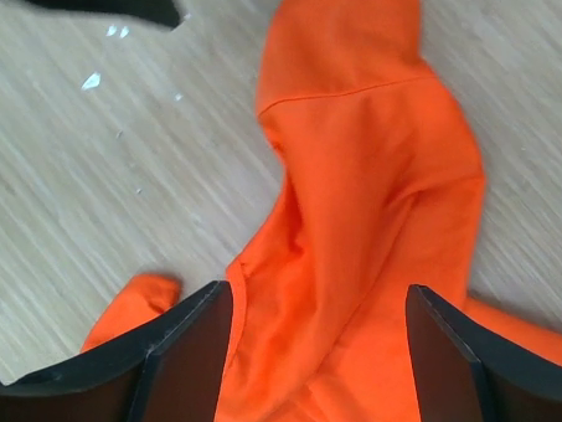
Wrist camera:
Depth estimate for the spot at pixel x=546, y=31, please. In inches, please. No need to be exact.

13 in

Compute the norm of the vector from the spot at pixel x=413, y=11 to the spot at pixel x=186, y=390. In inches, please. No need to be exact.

12 in

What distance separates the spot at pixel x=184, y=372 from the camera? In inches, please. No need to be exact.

4 in

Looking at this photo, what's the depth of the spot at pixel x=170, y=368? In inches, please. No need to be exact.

4 in

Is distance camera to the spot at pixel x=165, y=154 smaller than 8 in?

No

